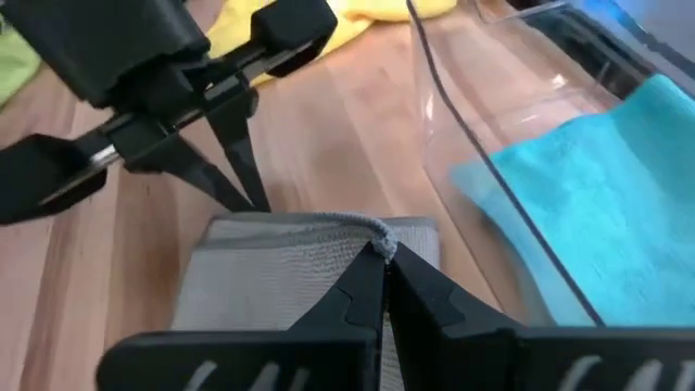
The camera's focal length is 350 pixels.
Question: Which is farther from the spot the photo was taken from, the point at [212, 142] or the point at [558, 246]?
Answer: The point at [212, 142]

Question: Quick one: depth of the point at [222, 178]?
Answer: Approximately 20 centimeters

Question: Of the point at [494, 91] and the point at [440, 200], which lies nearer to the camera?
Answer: The point at [440, 200]

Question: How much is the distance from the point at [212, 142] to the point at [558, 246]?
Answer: Approximately 24 centimeters

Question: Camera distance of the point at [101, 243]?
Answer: Approximately 23 centimeters

